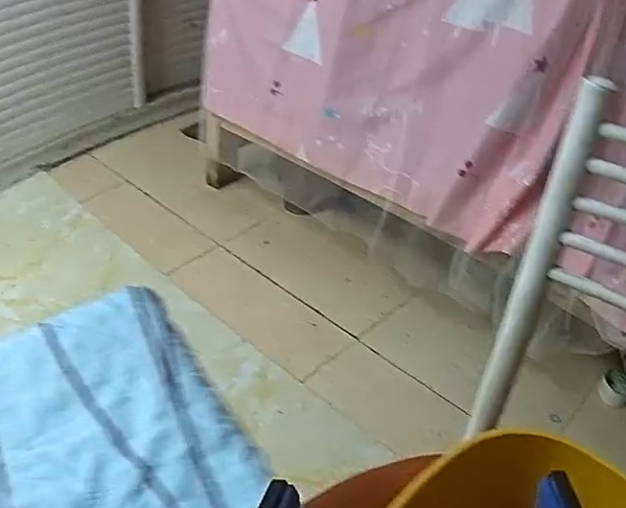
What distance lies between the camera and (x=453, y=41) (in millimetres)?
1168

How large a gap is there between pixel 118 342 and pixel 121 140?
6.475 ft

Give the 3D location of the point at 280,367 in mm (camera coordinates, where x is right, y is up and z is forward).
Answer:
(-74, -246, 1276)

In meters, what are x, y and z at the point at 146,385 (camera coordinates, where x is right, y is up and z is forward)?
(-0.082, -0.061, 0.273)

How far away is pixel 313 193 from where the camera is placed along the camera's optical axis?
167.3cm

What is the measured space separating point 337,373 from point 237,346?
9.41 inches

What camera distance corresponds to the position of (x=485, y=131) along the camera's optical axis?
3.752 feet

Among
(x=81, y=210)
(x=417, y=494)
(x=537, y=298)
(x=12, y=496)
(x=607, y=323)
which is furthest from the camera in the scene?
(x=81, y=210)

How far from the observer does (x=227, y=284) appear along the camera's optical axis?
4.897 feet

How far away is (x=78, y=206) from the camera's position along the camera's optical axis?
5.764 ft

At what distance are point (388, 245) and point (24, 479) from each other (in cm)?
127.9

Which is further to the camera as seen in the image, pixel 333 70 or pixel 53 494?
pixel 333 70

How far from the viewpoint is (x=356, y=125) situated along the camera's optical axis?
1.369 m

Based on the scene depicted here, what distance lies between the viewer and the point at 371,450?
1112mm

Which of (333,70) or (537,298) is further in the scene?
(333,70)

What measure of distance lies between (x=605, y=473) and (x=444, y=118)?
96.1cm

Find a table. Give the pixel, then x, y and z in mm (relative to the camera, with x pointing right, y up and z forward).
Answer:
(47, 452), at (-124, -84, 238)

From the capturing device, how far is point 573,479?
38.3 cm
